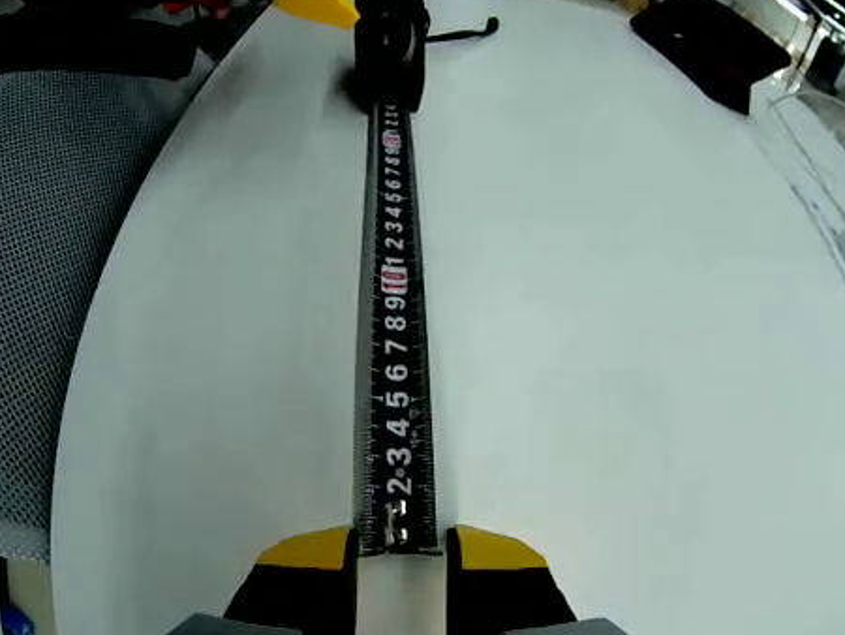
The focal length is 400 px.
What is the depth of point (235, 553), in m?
0.122
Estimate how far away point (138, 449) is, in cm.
13.8
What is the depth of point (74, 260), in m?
0.183
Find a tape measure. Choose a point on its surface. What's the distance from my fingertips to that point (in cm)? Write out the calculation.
Where the fingertips would meet: at (413, 514), depth: about 12.5 cm
Tape measure: at (395, 459), depth: about 12.8 cm
Ahead = object depth - fingertip depth = 12.8 - 12.5 = 0.3 cm
Right of the fingertips: about -0.6 cm
Down from the fingertips: about -2.0 cm
Straight-line distance = sqrt(ahead^2 + right^2 + down^2) = sqrt(0.3^2 + (-0.6)^2 + (-2.0)^2) = 2.1 cm
